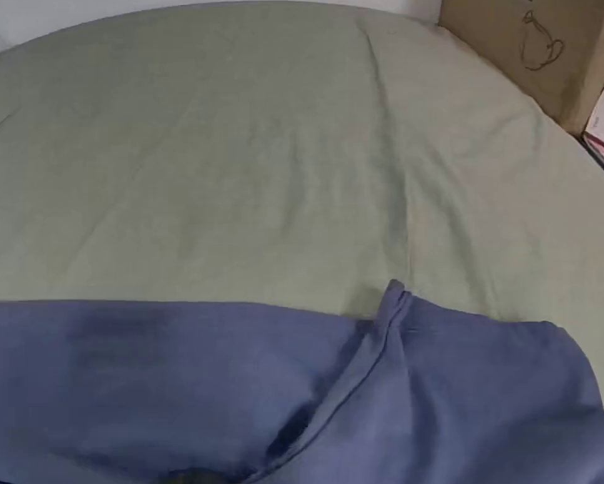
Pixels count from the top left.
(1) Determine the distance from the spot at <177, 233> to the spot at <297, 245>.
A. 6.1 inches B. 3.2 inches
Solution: B
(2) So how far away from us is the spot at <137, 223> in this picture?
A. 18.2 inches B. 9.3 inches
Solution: B
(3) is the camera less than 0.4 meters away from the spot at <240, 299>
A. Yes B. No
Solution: A
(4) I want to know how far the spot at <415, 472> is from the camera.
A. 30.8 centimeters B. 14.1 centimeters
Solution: B
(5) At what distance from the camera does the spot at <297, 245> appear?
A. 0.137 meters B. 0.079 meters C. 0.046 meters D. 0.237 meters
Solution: D
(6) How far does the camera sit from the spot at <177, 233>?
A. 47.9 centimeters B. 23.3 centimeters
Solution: B
